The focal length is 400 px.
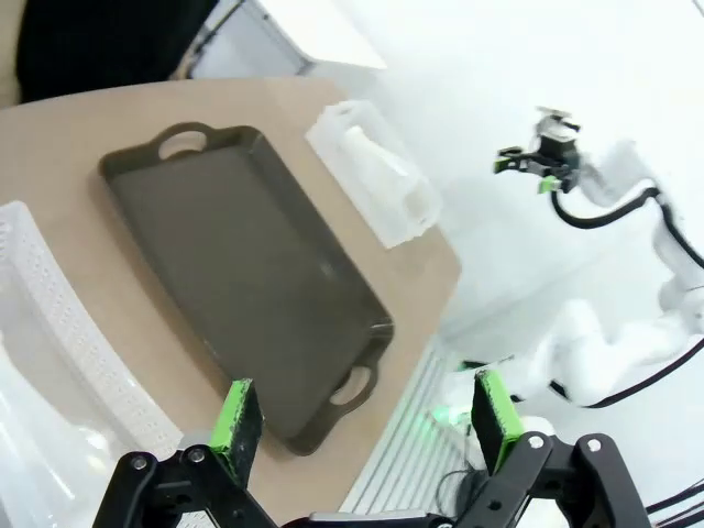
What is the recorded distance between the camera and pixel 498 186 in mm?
1372

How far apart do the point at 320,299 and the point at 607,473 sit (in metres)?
0.485

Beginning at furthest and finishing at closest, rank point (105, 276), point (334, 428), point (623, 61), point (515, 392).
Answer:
1. point (623, 61)
2. point (515, 392)
3. point (334, 428)
4. point (105, 276)

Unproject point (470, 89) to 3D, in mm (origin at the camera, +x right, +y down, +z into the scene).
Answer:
(416, -632, 1263)

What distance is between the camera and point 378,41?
4.322ft

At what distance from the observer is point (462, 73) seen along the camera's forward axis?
4.094ft

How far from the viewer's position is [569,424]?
1435 mm

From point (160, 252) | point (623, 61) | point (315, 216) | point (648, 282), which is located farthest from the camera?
point (648, 282)

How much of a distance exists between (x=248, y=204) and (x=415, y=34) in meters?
1.112

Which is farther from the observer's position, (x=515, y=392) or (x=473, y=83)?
(x=473, y=83)

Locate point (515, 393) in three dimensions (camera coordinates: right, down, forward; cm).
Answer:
(36.4, 27.5, 80.9)

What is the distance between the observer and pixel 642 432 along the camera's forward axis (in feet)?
4.208

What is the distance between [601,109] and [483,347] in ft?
3.603

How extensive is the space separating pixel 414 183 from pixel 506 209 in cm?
70.3

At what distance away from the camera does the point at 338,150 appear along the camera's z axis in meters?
0.682

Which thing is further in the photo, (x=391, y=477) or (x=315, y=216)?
(x=391, y=477)

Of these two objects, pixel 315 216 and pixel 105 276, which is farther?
pixel 315 216

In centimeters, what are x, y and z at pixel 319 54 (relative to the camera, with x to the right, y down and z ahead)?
(-8.6, -57.8, 96.4)

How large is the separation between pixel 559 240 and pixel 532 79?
0.594 m

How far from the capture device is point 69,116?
1.205 ft

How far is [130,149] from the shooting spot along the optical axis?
385 mm

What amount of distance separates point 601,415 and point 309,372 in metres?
1.476

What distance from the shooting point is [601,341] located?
68.2 centimetres
